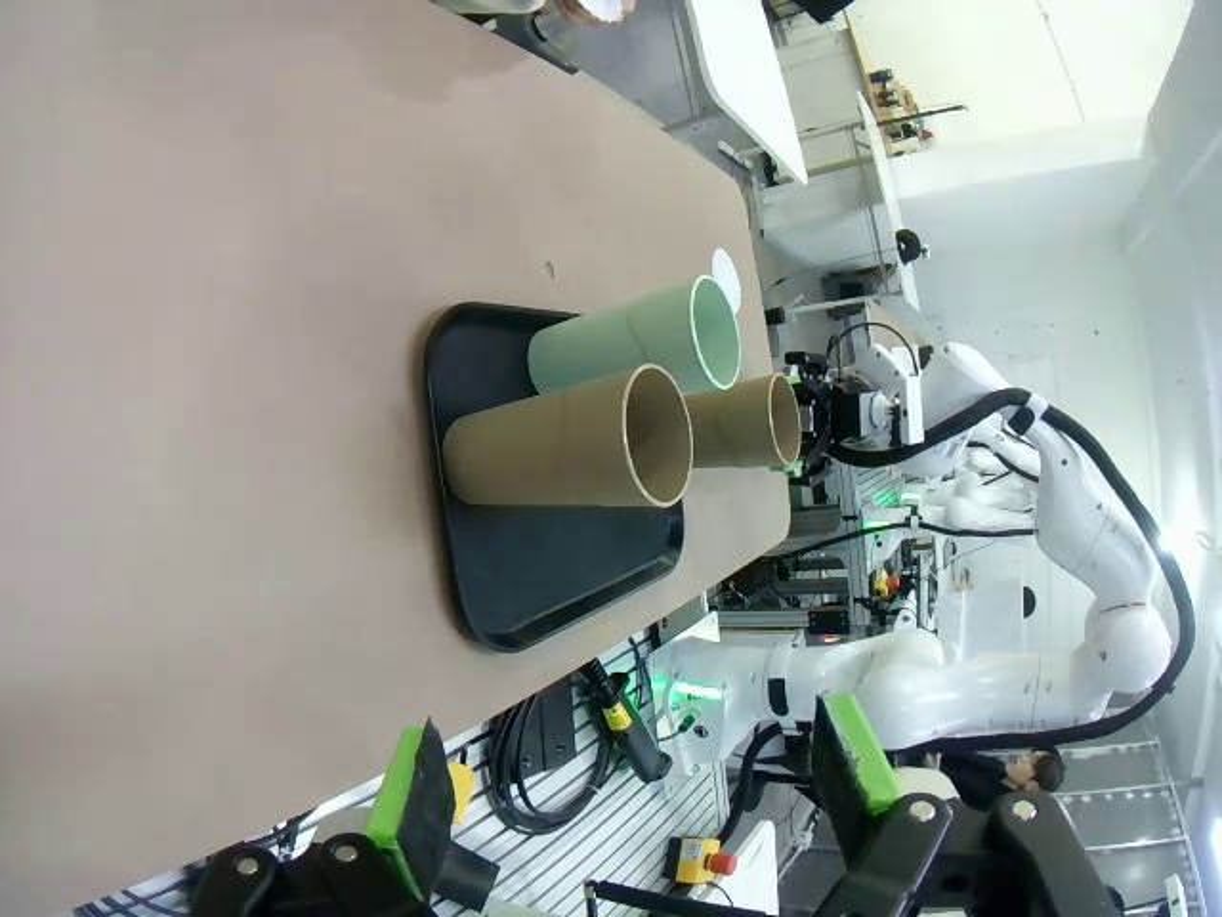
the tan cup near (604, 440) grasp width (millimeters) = 71
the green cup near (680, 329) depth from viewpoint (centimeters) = 47.7
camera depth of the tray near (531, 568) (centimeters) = 54.8
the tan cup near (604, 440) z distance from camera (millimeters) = 387
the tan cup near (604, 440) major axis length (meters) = 0.169
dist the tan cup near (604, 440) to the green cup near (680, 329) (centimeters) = 13.2
